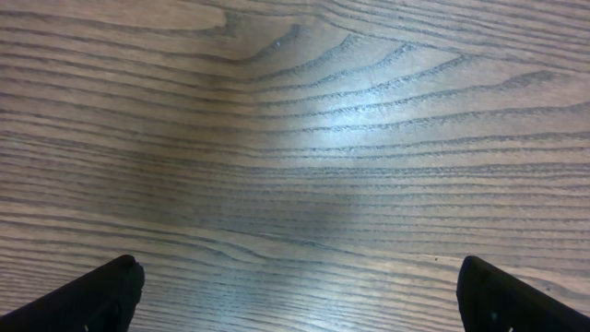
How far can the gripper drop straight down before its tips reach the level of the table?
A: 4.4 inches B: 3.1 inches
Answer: B
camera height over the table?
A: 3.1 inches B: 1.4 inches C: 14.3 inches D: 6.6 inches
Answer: D
